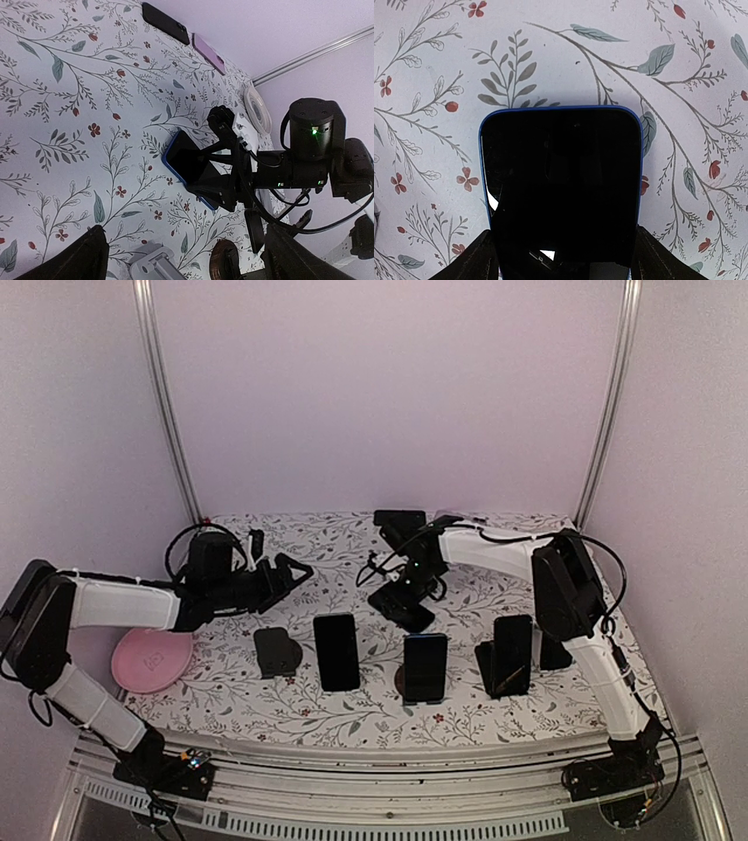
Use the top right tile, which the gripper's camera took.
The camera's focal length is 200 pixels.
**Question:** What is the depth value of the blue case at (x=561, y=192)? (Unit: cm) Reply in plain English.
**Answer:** Seen from the camera, the blue case at (x=561, y=192) lies at a depth of 8.3 cm.

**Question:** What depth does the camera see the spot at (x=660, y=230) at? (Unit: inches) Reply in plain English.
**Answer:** The depth of the spot at (x=660, y=230) is 3.8 in.

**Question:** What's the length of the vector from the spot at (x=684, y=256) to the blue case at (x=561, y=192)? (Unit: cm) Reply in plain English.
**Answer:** Measured point to point, the spot at (x=684, y=256) and the blue case at (x=561, y=192) are 10.0 cm apart.

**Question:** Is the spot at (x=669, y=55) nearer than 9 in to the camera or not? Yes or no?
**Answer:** yes

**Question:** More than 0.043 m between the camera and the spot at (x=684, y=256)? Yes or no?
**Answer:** yes

